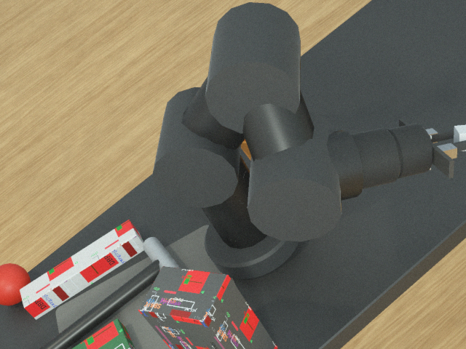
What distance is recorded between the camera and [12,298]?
4.181 ft

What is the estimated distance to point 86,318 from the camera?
3.876 ft

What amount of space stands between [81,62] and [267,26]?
2.334 meters

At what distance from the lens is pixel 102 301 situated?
119.3cm

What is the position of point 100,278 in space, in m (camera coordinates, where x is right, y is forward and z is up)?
(-0.206, 1.267, -0.162)

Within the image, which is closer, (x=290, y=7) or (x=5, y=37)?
(x=290, y=7)

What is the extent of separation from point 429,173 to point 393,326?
71.1cm

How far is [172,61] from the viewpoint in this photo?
2.890 metres

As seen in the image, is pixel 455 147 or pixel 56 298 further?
pixel 56 298

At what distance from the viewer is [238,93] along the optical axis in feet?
2.999

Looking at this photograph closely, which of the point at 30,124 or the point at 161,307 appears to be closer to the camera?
the point at 161,307

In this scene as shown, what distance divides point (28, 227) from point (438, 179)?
5.628 ft

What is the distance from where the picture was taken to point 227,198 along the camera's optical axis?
1.068 meters

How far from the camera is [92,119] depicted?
2.844 metres

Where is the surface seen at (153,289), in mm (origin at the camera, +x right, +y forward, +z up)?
(-95, 969, -138)

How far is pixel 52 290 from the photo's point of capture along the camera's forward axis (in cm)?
124.4

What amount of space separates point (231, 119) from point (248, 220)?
20.4 cm
